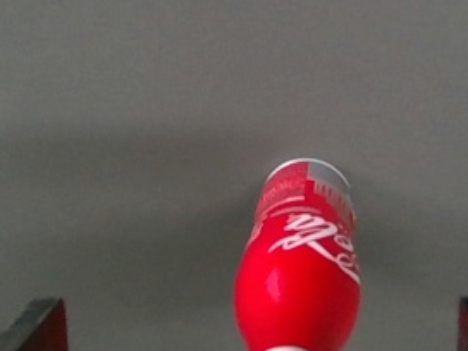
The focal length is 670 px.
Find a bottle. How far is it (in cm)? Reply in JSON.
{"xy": [298, 286], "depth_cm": 24.4}
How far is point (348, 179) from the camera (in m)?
0.373
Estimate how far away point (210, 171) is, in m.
0.375
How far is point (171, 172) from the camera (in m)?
0.376
